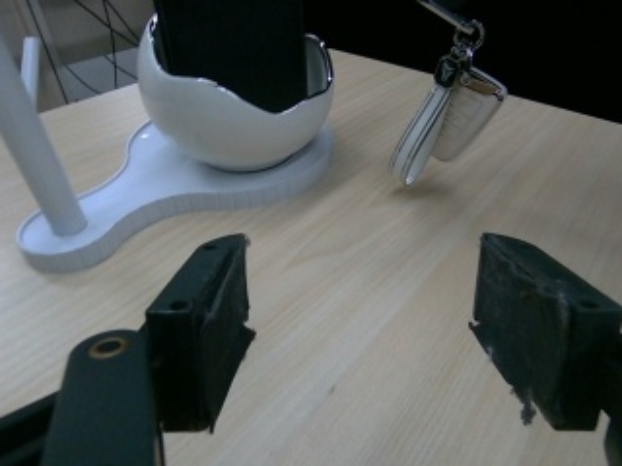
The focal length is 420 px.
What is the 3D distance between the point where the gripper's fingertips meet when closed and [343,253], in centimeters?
15.5

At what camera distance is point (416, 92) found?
47.1 cm

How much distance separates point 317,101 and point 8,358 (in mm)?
224

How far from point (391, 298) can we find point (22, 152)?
0.212 meters

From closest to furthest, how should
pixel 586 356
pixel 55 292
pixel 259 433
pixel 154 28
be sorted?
1. pixel 586 356
2. pixel 259 433
3. pixel 55 292
4. pixel 154 28

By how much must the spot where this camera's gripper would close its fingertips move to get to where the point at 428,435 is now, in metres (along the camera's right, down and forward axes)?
(0.036, 0.080, 0.065)

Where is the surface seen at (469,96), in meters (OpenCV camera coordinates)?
(0.101, -0.087, 0.263)

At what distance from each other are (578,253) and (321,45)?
8.99 inches

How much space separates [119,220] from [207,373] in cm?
22.6

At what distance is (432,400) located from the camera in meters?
0.190

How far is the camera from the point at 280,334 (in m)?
0.220

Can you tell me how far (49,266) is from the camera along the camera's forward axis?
9.97 inches

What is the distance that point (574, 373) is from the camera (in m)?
0.069

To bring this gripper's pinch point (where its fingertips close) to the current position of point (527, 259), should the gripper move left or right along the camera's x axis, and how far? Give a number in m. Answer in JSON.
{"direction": "right", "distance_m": 0.031}

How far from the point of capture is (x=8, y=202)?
311 mm

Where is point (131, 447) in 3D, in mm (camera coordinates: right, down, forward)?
(-21, 25, 49)

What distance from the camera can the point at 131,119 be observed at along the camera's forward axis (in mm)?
418

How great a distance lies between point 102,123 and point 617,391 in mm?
445

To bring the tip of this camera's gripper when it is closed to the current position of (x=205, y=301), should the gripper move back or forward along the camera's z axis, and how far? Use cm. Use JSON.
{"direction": "back", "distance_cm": 3.7}

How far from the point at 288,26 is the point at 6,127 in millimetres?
181

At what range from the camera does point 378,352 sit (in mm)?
211

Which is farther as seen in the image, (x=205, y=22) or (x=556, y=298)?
(x=205, y=22)

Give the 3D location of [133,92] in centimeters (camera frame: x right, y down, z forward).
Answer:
(-19.6, -15.6, 47.4)

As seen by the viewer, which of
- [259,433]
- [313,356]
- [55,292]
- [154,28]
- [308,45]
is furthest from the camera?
[308,45]

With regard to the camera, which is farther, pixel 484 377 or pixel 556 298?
pixel 484 377

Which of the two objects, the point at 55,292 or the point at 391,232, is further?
the point at 391,232

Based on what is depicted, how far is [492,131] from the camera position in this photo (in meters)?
0.399
